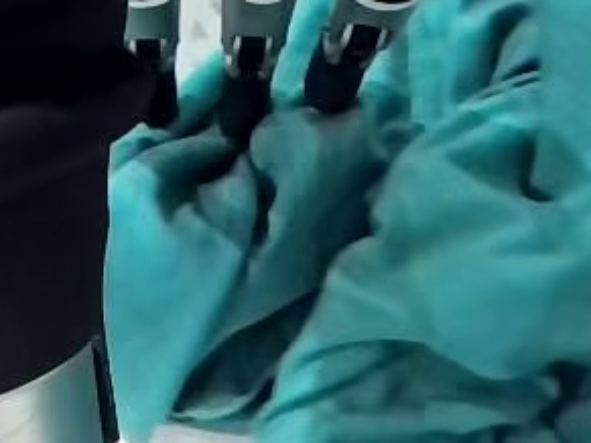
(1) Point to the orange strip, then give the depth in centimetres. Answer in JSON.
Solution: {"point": null, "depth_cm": null}
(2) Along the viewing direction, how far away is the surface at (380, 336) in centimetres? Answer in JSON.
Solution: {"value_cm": 14.6}
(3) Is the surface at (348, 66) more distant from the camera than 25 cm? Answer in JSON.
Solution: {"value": false}
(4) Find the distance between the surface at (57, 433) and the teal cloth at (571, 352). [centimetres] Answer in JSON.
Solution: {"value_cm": 10.6}
